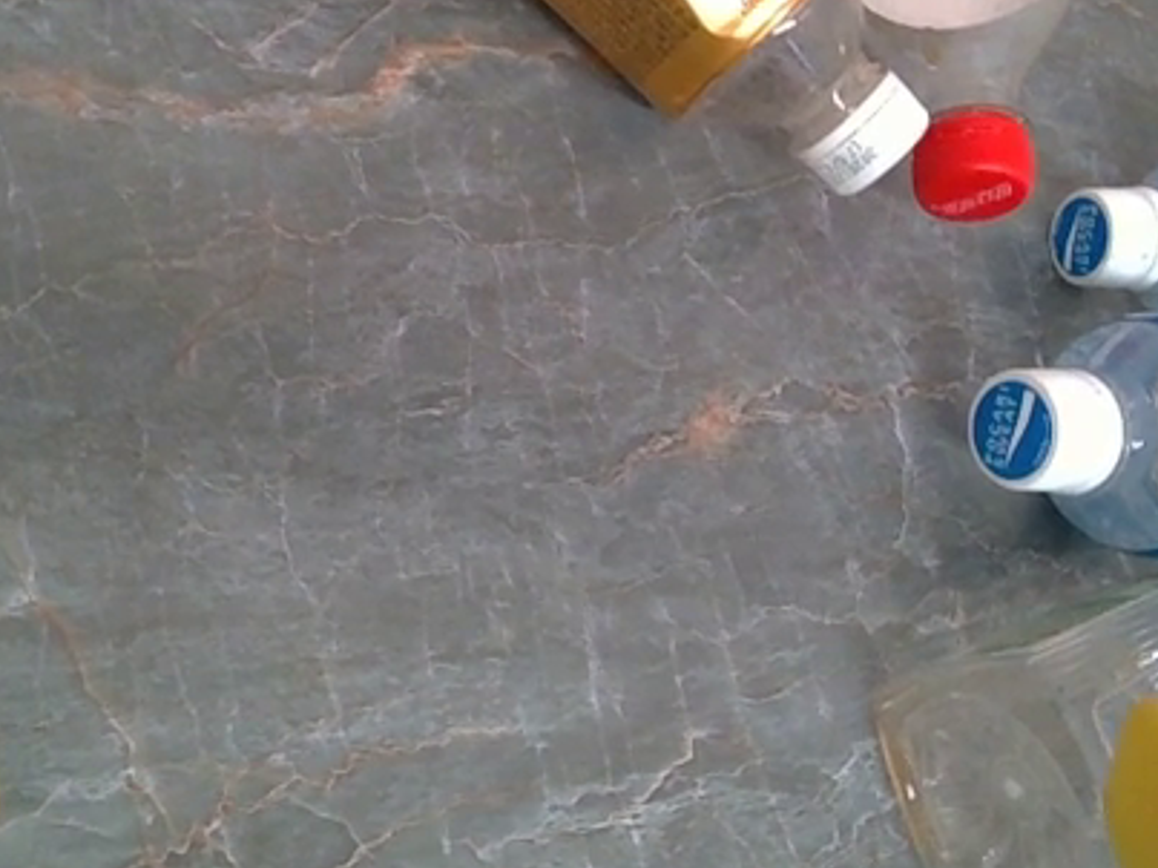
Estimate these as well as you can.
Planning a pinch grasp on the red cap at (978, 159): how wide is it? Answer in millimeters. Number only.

30

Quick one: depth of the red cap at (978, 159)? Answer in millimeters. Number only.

287

